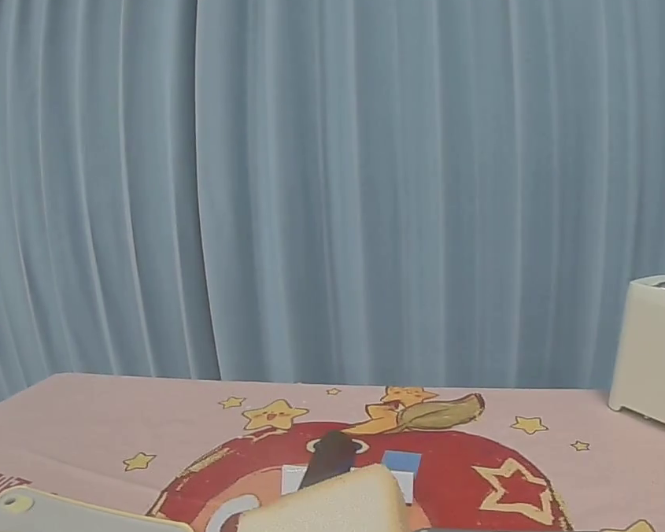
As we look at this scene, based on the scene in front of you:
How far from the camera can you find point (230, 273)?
1.129 meters

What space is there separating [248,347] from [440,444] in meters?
0.854

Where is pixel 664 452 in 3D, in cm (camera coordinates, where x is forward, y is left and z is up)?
(29.6, -33.1, -17.4)

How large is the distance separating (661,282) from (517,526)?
1.087 feet

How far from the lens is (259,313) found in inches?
45.41

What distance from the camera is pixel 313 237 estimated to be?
1.099 metres

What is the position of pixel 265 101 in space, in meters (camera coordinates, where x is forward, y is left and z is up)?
(1.050, 0.175, 0.421)

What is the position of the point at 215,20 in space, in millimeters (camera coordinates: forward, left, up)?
(1054, 326, 668)

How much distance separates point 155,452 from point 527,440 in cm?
40.8

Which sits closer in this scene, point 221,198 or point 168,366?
point 221,198

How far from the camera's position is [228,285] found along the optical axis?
113.2 cm

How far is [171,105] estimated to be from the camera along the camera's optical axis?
1.107 metres

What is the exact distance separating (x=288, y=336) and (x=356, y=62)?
72.0cm

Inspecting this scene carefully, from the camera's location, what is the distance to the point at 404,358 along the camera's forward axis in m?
1.047

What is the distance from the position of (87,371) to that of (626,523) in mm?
1654

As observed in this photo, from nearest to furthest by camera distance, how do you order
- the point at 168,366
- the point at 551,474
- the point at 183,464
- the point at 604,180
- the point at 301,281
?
the point at 551,474, the point at 183,464, the point at 604,180, the point at 301,281, the point at 168,366

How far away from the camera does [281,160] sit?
3.477 ft

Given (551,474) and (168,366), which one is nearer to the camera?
(551,474)

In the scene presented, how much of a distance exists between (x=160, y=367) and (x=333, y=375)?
57.7 centimetres

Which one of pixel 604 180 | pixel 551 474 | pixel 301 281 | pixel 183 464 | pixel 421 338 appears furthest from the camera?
pixel 301 281

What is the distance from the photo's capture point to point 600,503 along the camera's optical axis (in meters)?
0.249

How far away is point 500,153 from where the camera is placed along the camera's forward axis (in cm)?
90.7

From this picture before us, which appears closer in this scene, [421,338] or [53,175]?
[421,338]
